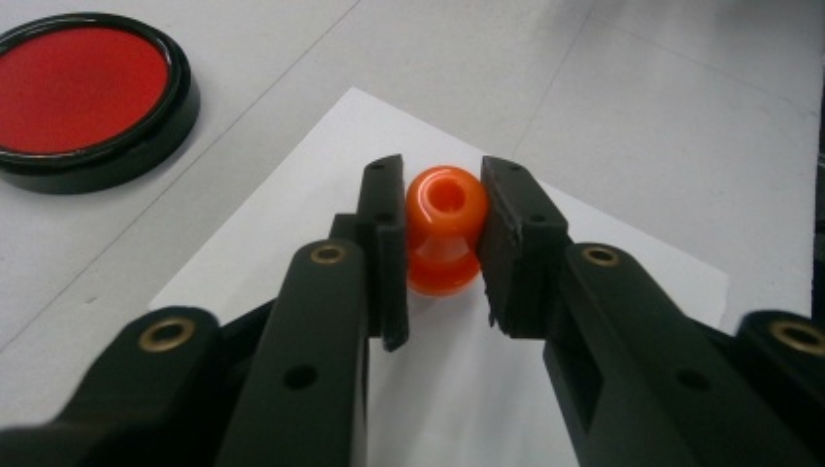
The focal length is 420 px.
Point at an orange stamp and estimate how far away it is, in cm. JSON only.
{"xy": [444, 230], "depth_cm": 9.2}
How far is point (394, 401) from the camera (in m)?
0.108
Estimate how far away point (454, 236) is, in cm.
9.4
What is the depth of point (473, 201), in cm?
9.3
